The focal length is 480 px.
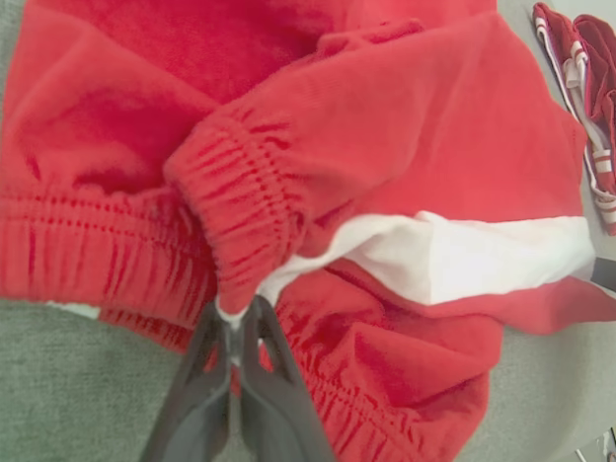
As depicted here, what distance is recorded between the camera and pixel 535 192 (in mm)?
259

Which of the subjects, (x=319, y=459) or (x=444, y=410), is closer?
(x=319, y=459)

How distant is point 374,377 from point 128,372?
0.249 ft

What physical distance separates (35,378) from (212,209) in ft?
0.176

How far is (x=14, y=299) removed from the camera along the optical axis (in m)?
0.093

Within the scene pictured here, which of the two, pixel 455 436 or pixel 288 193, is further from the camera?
pixel 455 436

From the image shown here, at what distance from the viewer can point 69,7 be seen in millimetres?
111

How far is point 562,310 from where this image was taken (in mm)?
262

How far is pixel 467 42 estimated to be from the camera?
7.22 inches

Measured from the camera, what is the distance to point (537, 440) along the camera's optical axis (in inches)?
10.39

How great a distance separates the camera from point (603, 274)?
0.293m

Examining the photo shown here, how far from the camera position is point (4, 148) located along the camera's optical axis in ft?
0.297

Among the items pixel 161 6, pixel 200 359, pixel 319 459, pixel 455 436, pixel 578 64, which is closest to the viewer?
pixel 319 459

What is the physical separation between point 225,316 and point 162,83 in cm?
6.0

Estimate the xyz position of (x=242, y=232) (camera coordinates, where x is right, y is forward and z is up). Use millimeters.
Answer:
(-13, 98, 0)

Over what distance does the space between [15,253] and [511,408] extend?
0.789 ft

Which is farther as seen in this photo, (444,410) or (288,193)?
(444,410)

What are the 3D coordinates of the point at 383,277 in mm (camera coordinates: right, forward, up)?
(25, 164, -16)

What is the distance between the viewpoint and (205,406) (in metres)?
0.073

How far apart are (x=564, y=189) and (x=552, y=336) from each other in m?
0.085

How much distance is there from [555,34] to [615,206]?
0.142 m

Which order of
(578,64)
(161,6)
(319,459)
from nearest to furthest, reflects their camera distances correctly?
1. (319,459)
2. (161,6)
3. (578,64)

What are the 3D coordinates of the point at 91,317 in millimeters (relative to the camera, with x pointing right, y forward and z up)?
(-49, 101, -19)
